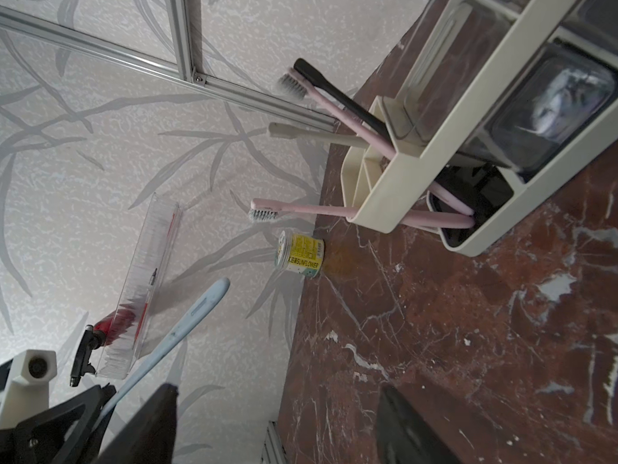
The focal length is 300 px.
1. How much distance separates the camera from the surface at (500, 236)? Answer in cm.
25.7 centimetres
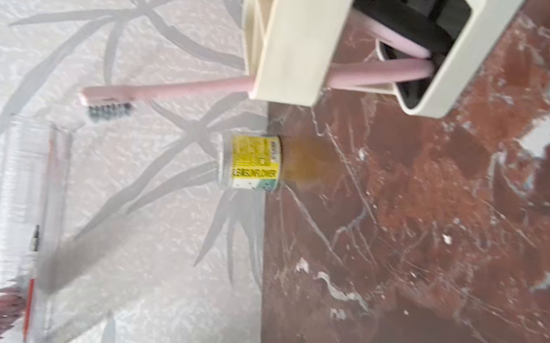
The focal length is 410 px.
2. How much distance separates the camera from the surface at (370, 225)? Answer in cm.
32.1 centimetres
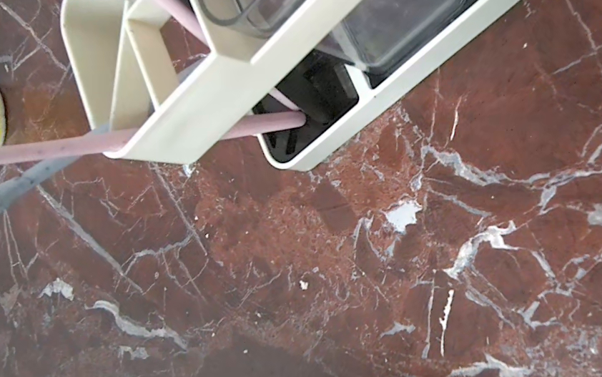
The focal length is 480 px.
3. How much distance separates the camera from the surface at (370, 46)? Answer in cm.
22.6 centimetres
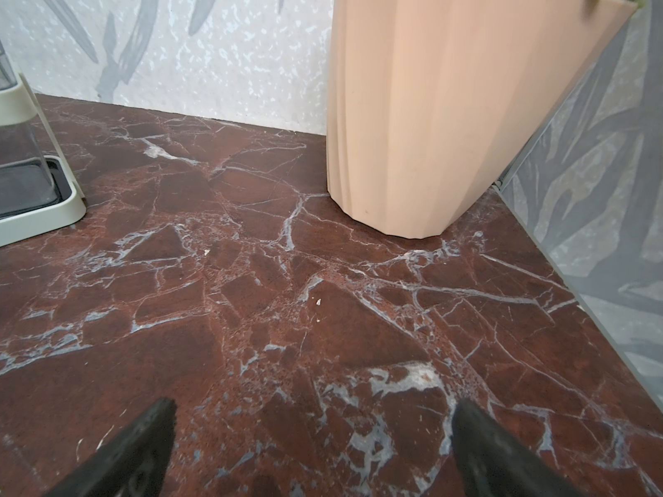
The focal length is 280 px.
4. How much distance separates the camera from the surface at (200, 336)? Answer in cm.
18.3 centimetres
